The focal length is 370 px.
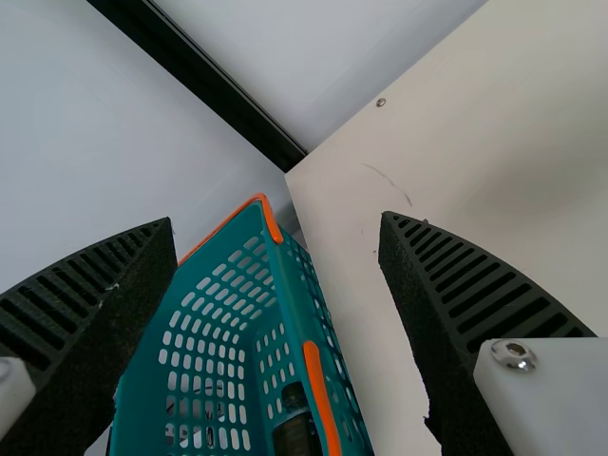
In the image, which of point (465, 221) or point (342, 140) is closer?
point (465, 221)

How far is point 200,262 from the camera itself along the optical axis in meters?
0.520

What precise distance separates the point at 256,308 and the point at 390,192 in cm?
30.8

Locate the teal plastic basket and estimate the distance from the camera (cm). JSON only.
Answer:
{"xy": [293, 304], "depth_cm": 31.4}

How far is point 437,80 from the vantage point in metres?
0.424

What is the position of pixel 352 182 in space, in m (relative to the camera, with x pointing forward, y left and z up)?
(0.433, -0.057, 0.045)

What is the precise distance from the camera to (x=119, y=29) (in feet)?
1.381

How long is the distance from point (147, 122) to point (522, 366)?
527 millimetres

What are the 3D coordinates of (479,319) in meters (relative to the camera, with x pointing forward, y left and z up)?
(0.083, -0.039, -0.022)

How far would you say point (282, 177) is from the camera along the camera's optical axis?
602 mm

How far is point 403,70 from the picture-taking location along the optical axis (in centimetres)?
52.1

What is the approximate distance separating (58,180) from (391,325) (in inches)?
19.55

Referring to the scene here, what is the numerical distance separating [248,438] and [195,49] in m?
0.486

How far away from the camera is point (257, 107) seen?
0.489m

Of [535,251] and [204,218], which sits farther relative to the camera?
[204,218]

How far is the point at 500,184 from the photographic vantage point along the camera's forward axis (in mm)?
316

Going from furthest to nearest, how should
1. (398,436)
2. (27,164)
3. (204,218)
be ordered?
(204,218), (27,164), (398,436)

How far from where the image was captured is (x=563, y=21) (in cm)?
35.4

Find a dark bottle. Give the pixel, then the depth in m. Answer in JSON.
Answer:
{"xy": [296, 435], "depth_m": 0.405}
